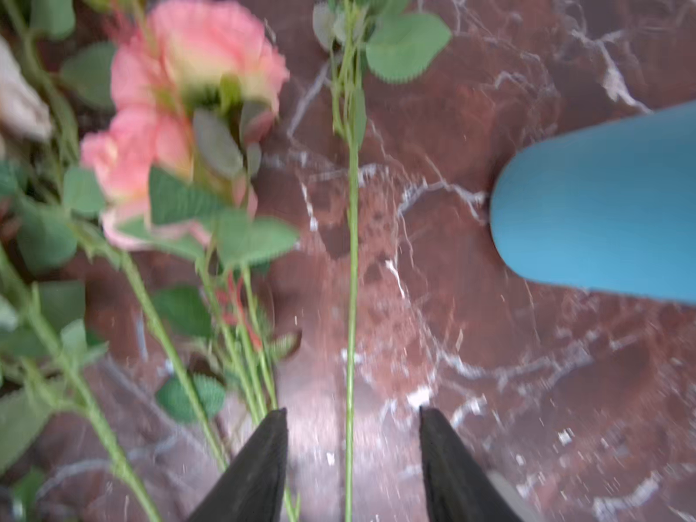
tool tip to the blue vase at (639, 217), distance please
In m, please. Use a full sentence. The gap between the jaw tips and the blue vase at (639, 217) is about 0.152 metres.
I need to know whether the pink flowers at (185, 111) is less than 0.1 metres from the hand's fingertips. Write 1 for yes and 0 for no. 0
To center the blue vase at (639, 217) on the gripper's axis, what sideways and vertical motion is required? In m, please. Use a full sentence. The in-plane displacement from the gripper axis to the blue vase at (639, 217) amounts to 0.130 metres to the right and 0.044 metres up.
